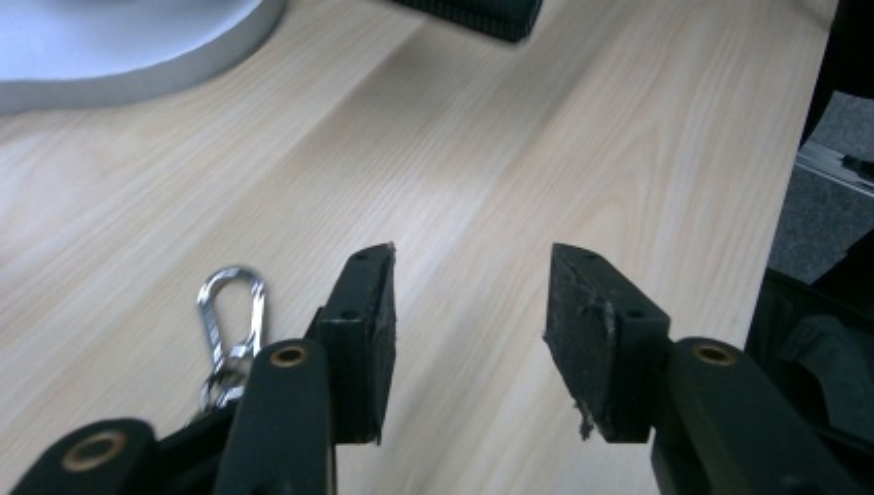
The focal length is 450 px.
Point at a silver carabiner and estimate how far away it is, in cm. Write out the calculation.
Position in the image: (231, 361)
Endpoints: (207, 339), (260, 339)
Span in the image = 260 - 207 = 53 px
Real span: about 1.7 cm
Depth = focal length * real span / span in the image = 450 * 1.7 / 53 = 14.4 cm
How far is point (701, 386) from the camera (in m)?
0.061
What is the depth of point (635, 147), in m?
0.203
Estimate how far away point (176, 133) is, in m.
0.189
